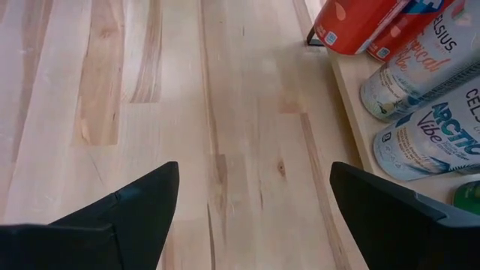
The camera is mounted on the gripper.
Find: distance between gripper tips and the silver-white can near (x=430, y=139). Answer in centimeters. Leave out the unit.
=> 15.5
